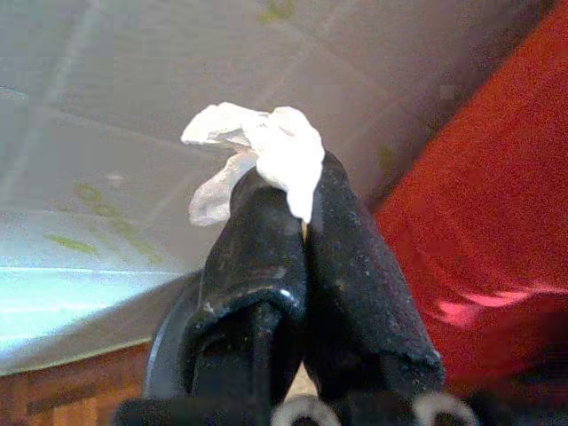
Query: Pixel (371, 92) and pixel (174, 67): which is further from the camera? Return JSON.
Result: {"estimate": "pixel (371, 92)"}
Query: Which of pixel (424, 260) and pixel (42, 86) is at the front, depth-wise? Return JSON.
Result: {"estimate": "pixel (42, 86)"}
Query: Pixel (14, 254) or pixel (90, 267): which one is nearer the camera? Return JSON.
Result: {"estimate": "pixel (14, 254)"}
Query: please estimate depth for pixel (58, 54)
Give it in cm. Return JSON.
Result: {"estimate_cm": 16.5}
